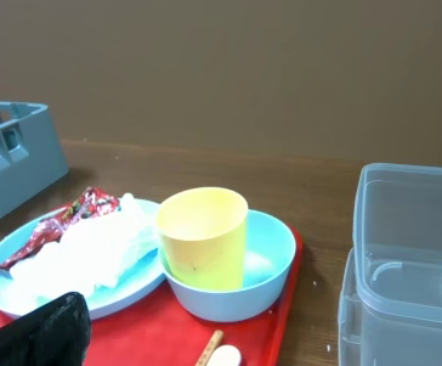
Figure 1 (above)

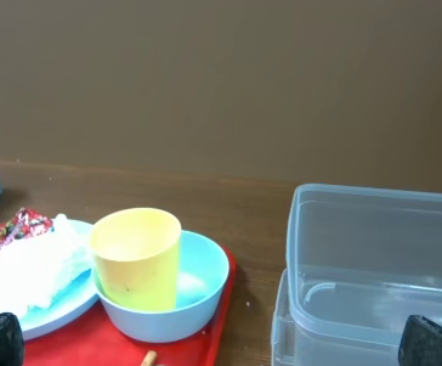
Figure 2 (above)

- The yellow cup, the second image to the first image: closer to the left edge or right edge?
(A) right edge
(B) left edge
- (A)
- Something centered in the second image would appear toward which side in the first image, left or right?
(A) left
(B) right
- (B)
